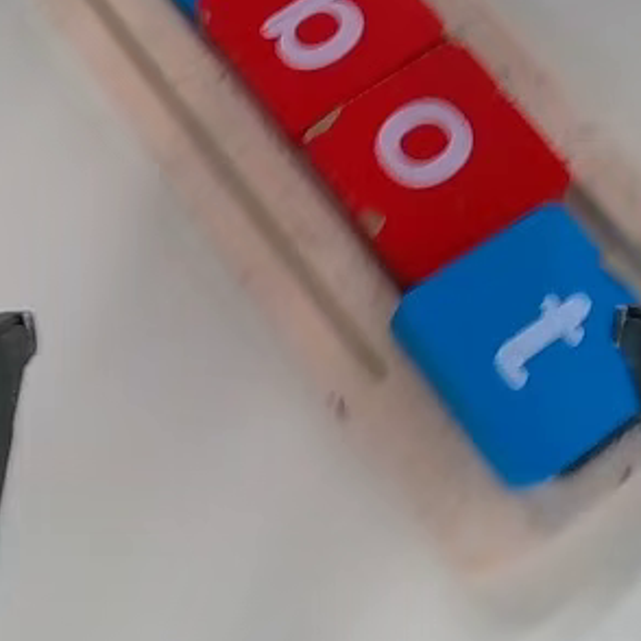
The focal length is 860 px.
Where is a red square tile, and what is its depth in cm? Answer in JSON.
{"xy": [432, 160], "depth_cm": 14.2}
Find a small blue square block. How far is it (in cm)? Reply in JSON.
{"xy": [509, 328], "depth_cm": 13.1}
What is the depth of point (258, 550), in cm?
14.4
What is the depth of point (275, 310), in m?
0.152
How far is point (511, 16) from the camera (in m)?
0.160
